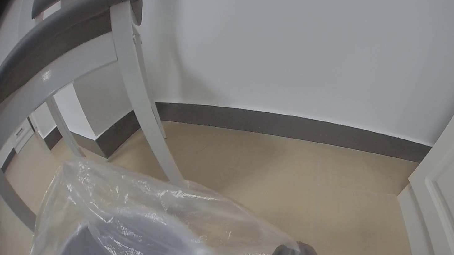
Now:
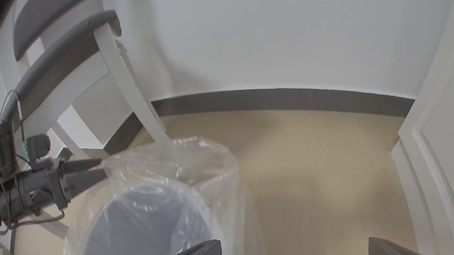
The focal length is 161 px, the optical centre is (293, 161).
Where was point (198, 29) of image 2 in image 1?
[221, 38]
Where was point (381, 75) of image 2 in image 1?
[395, 117]
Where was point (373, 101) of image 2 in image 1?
[384, 141]
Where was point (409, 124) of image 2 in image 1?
[422, 172]
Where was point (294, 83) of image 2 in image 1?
[309, 113]
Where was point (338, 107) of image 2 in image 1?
[348, 143]
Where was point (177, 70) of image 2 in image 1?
[190, 76]
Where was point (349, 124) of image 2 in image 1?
[358, 163]
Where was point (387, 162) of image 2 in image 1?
[393, 206]
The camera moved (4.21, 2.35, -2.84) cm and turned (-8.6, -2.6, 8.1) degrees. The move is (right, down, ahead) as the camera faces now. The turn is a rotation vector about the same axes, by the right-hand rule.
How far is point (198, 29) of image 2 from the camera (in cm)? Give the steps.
In image 1: (221, 38)
Lens distortion: too large to triangulate
Depth ≈ 36.7 cm
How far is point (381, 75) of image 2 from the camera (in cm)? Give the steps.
In image 1: (395, 117)
Lens distortion: too large to triangulate
Depth ≈ 46.9 cm
